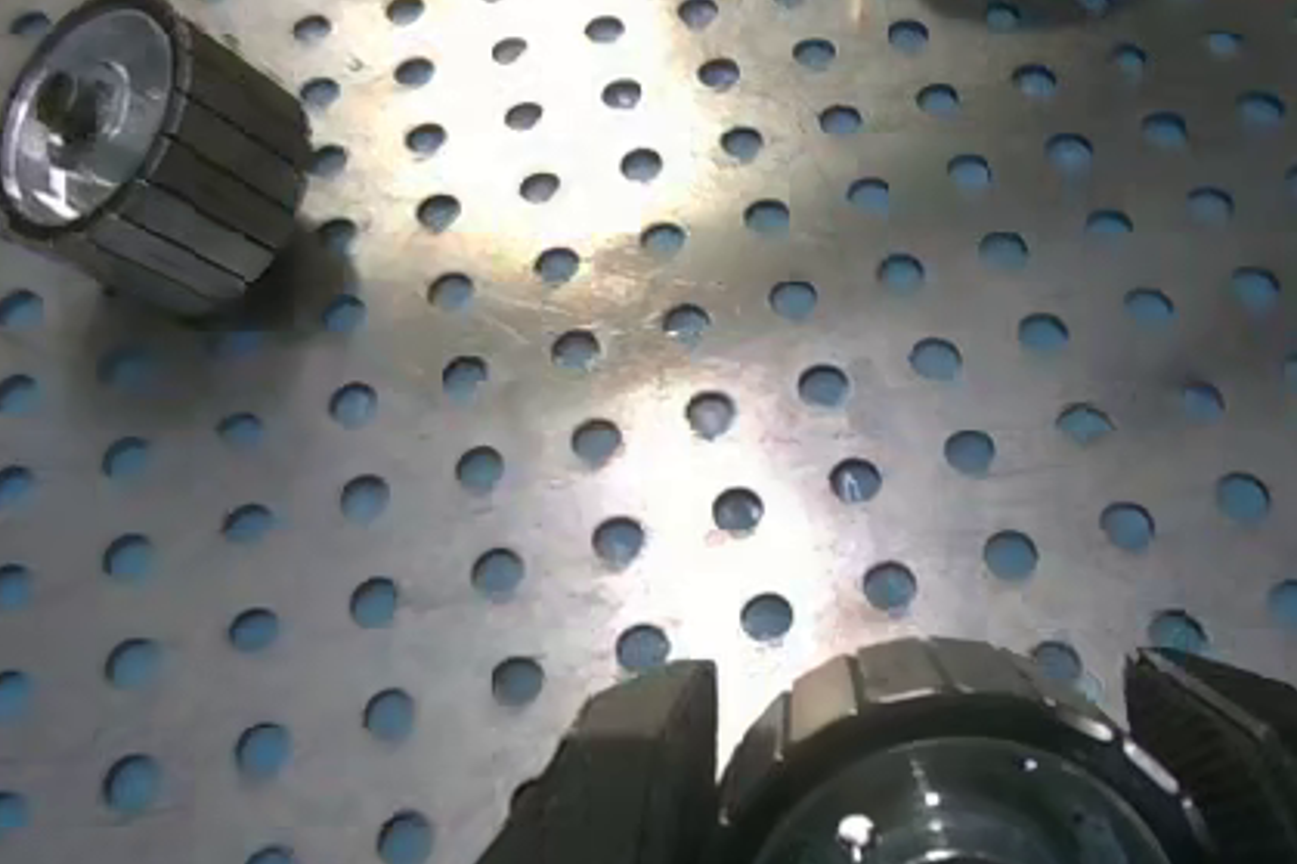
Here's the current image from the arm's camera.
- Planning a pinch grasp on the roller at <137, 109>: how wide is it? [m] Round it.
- 0.04 metres
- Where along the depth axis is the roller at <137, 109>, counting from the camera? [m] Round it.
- 0.15 metres
